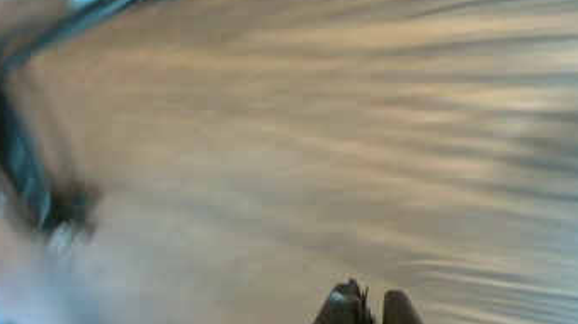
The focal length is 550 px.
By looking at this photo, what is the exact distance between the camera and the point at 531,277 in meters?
0.139

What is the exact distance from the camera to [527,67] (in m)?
0.111

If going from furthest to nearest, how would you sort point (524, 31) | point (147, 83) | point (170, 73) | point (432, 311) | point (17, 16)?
1. point (17, 16)
2. point (147, 83)
3. point (170, 73)
4. point (432, 311)
5. point (524, 31)

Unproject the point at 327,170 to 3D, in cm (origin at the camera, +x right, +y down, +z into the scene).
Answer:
(1.3, 0.3, 18.4)

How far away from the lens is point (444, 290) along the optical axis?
0.553 ft

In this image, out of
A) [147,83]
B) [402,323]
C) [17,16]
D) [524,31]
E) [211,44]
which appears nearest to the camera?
[402,323]

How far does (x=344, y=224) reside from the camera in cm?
19.1

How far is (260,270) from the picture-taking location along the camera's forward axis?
0.846 ft

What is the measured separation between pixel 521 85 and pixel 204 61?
0.409 ft

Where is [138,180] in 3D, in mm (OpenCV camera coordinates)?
(-79, 9, 314)

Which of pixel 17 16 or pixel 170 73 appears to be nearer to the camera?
pixel 170 73

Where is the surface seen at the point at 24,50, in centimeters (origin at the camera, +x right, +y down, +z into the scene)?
(-15.4, -6.7, 34.9)

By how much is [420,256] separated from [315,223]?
1.85 inches

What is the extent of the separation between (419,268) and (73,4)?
19.8cm

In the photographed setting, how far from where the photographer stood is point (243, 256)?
263 mm

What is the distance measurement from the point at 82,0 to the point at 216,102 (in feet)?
0.302

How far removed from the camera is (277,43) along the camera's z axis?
0.171 meters

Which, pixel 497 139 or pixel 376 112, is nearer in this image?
pixel 497 139

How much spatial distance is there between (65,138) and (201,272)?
134 millimetres

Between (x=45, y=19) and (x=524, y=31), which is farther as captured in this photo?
(x=45, y=19)

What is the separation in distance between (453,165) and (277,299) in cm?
14.0

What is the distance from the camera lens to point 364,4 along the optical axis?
0.137m

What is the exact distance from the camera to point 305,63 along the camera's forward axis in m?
0.166
